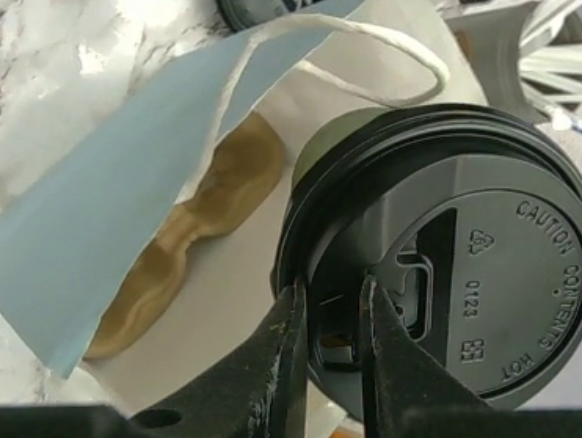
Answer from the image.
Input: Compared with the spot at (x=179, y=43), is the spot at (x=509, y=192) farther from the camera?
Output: no
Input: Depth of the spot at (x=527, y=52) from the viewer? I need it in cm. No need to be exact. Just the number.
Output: 53
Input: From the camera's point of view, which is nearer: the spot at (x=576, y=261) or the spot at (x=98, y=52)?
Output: spot at (x=576, y=261)
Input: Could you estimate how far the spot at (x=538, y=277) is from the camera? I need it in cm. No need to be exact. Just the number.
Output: 15
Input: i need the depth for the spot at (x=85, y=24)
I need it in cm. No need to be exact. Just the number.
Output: 45
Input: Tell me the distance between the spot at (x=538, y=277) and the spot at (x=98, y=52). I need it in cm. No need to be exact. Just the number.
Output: 39
